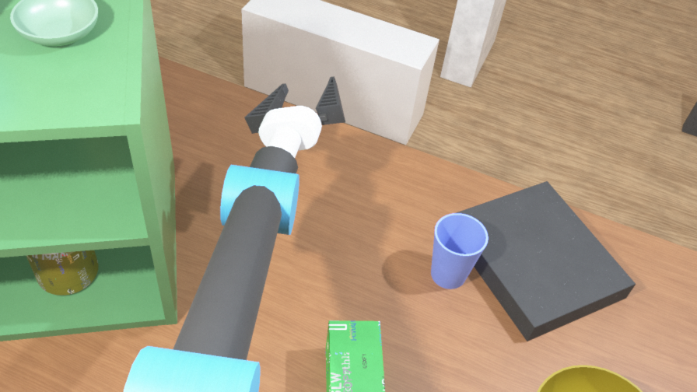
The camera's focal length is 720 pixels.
Measured point to point, the bowl @ x=54, y=20 and the cup @ x=458, y=240 are twenty-five inches apart.
From the viewpoint of this photo, the cup @ x=458, y=240 is forty-four inches away.
The camera sees the bowl @ x=54, y=20 at a depth of thirty-three inches.
Relative to the camera, the box @ x=544, y=261 sits at a depth of forty-four inches.
The camera's distance to pixel x=617, y=323 comes out to forty-four inches.
The z-distance from the camera to pixel x=301, y=362 is forty inches.
Measured point to point, pixel x=617, y=323 and the box @ x=544, y=261 are six inches apart.
